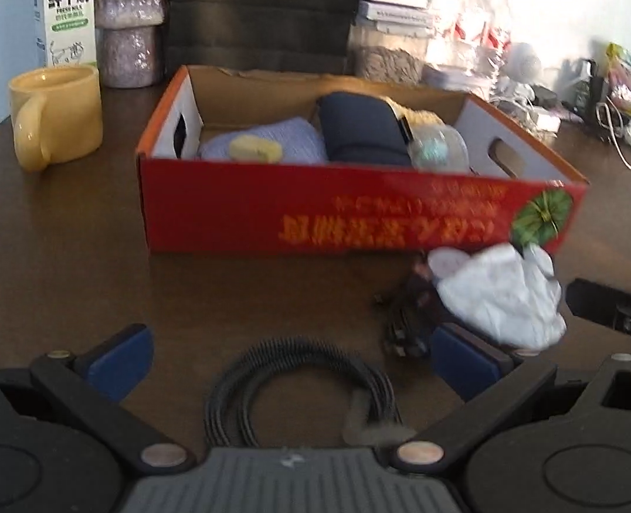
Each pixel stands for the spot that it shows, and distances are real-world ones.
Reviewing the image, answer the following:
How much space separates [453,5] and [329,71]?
0.890 feet

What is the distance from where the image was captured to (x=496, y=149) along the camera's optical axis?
423 millimetres

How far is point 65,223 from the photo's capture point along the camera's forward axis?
0.959 feet

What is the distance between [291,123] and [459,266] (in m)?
0.179

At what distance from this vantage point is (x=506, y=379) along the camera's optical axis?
0.084 m

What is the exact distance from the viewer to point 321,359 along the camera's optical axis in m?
0.218

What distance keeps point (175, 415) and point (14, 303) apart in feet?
0.423

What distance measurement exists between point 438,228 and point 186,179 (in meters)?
0.169

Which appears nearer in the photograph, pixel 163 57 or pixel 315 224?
pixel 315 224

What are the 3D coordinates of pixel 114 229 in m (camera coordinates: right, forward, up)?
(-0.145, 0.294, 0.018)

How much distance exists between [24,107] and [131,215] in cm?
14.3

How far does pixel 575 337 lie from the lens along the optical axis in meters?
0.260

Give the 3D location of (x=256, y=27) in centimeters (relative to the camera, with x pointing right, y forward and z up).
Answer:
(-7.9, 54.1, 31.4)

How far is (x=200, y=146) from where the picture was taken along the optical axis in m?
0.420

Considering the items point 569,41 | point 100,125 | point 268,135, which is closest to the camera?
point 268,135

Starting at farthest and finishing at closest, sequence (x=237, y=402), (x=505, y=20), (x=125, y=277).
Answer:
(x=505, y=20) > (x=125, y=277) > (x=237, y=402)

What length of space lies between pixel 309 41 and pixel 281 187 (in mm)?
402

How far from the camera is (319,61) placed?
581mm

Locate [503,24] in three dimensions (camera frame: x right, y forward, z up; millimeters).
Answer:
(342, 649, 402)

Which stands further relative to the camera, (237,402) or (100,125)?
(100,125)

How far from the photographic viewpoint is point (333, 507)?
50 millimetres

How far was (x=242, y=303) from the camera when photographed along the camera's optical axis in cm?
25.4

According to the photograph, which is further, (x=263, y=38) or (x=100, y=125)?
(x=263, y=38)
